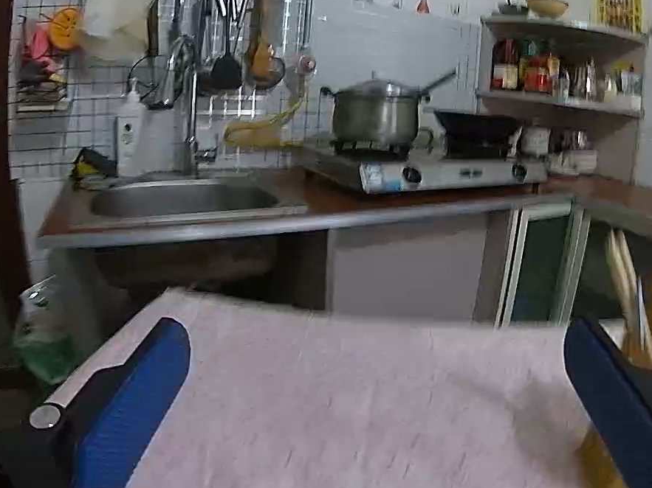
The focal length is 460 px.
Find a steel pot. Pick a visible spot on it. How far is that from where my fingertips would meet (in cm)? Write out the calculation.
Where the fingertips would meet: pixel (372, 315), depth ≈ 13.1 cm
Steel pot: pixel (380, 112), depth ≈ 122.1 cm
Ahead = object depth - fingertip depth = 122.1 - 13.1 = 109.0 cm
Right of the fingertips ≈ 1.9 cm
Down from the fingertips ≈ -26.2 cm
Total distance = √(ahead² + right² + down²) = √(109.0² + 1.9² + (-26.2)²) = 112.1 cm
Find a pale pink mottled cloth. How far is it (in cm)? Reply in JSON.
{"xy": [339, 485], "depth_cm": 28.2}
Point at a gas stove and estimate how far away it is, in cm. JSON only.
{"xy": [372, 172], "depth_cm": 110.1}
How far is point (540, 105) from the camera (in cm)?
198.3
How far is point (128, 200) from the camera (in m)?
0.967
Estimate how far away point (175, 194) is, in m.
1.061
